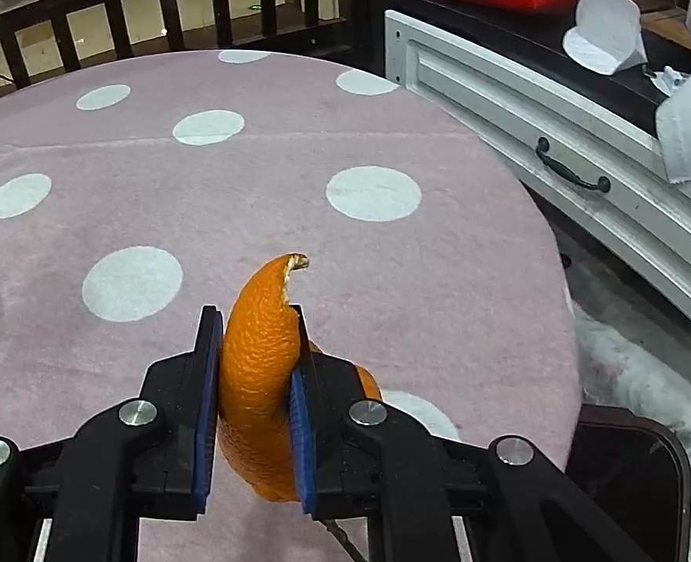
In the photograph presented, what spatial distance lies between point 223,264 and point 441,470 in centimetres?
25.1

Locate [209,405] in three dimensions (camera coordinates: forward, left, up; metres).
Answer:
(0.083, 0.024, -0.023)

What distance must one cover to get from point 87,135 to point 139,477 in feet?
1.519

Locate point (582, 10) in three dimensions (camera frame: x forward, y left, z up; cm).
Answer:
(45.1, -29.7, 29.5)

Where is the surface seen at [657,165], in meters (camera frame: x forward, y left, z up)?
(0.395, -0.317, 0.096)

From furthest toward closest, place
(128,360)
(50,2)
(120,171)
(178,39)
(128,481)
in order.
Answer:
(178,39)
(50,2)
(120,171)
(128,360)
(128,481)

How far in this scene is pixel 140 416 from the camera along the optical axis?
0.074 m

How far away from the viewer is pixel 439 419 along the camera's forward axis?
0.750 feet

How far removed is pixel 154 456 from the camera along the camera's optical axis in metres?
0.070

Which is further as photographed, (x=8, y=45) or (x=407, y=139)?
(x=8, y=45)

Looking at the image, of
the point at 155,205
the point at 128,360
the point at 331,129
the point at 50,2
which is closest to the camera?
the point at 128,360

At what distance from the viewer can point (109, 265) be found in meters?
0.298

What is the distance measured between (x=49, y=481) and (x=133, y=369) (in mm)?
194

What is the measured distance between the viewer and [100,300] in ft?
0.904

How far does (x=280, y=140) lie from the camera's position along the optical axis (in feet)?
1.328

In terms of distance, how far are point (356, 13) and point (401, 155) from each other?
3.504 ft

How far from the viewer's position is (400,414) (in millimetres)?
84

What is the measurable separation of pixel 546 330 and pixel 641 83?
0.340 metres

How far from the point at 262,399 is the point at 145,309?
8.01 inches

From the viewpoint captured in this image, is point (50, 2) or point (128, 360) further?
point (50, 2)

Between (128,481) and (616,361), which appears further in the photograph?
(616,361)

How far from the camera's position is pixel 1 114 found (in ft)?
1.572

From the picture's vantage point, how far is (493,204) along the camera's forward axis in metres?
0.340
